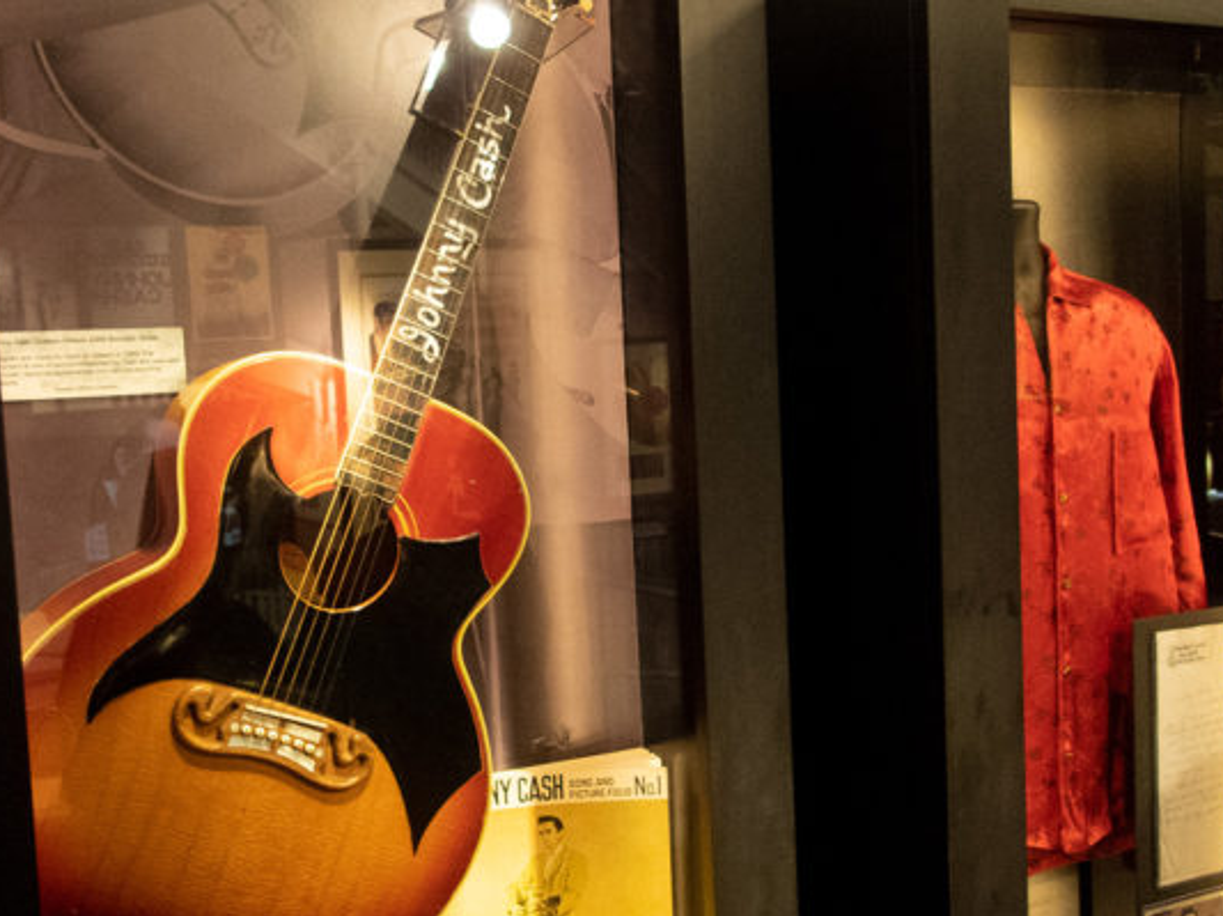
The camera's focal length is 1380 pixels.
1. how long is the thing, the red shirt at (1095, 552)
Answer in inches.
It's 26.8 in long.
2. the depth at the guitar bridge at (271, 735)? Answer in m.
Its depth is about 1.291 m.
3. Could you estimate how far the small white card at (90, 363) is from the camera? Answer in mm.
Roughly 1232 mm from the viewpoint.
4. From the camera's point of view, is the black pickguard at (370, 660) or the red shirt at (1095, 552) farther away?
The red shirt is the more distant one.
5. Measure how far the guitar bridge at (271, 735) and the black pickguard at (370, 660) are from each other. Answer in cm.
It's about 11.4 cm.
